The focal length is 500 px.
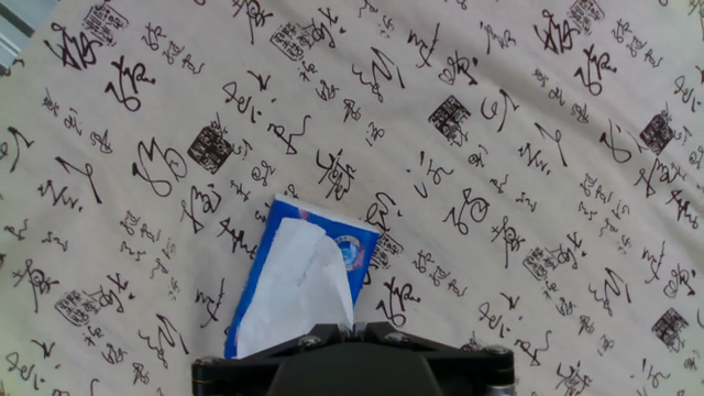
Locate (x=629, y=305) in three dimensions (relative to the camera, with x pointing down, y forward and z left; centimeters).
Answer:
(9.9, 49.7, -27.2)

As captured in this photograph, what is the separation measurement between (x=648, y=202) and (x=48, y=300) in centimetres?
55.9

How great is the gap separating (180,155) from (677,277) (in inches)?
19.39

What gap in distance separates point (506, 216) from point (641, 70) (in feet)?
0.624

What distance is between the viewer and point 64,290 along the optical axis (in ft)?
1.406

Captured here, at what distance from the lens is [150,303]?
0.437 m

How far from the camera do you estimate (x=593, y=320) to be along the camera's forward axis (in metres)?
0.494

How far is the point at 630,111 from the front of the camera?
0.478m

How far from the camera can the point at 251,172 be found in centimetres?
44.0

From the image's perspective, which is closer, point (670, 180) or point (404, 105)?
point (404, 105)

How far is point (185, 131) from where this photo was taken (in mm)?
427

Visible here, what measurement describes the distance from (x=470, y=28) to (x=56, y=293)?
430 mm

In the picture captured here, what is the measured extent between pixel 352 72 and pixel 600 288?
319 mm

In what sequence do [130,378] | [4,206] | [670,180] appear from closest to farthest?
[4,206]
[130,378]
[670,180]

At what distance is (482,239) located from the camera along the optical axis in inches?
18.55

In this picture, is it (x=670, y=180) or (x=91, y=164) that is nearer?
(x=91, y=164)

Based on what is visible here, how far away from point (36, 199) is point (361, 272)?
277mm

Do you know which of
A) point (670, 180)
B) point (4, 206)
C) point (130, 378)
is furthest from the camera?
point (670, 180)

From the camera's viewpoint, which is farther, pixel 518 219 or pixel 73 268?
pixel 518 219

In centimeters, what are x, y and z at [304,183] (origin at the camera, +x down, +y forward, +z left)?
(-2.0, 44.6, 4.7)

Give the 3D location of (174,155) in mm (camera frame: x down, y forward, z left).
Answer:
(-43, 429, 157)

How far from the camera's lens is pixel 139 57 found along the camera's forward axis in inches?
16.57

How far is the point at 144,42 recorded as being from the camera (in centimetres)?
41.9
